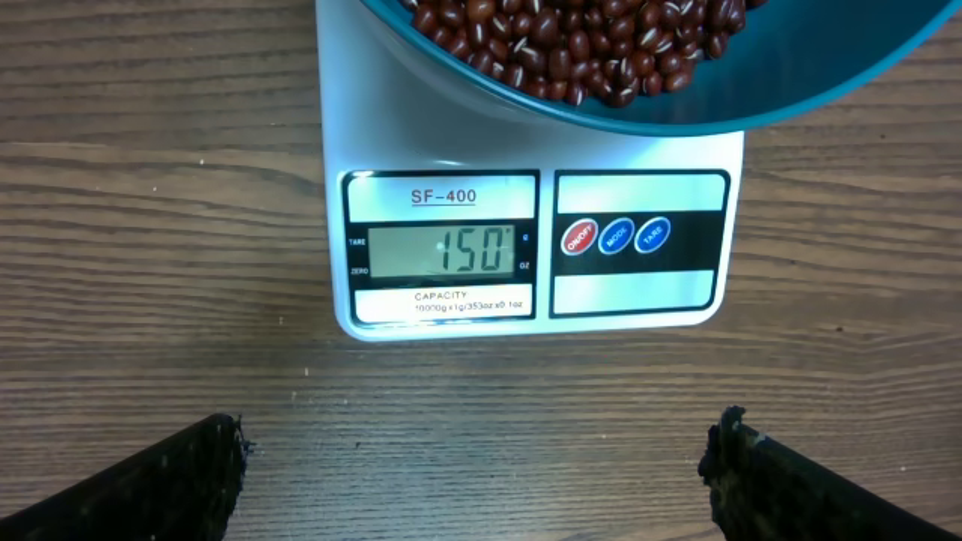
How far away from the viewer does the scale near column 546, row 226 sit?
7.0 inches
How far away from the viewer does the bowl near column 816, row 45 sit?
4.6 inches
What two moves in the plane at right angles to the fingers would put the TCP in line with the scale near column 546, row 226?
right: 0.9 inches, up: 0.3 inches
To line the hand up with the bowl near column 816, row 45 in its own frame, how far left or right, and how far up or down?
right: 3.2 inches, up: 2.7 inches
